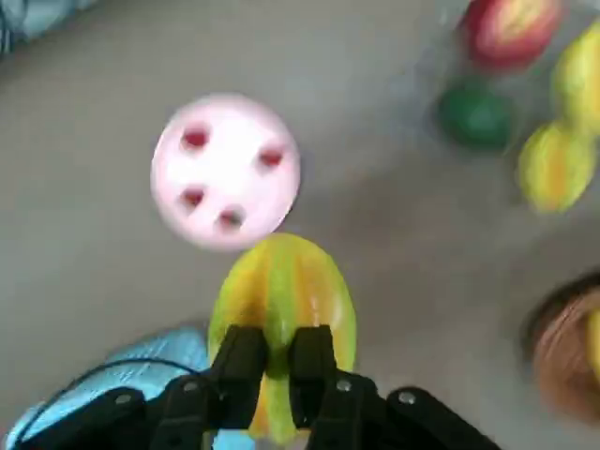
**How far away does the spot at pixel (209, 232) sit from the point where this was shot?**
53.3 cm.

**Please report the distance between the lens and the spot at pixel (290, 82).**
48.0 cm.

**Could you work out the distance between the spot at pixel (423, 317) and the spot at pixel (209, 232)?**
35.5 cm.

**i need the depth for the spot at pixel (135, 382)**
43.6 cm.

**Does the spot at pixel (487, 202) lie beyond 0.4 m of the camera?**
Yes.

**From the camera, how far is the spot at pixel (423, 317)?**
56.9 cm.

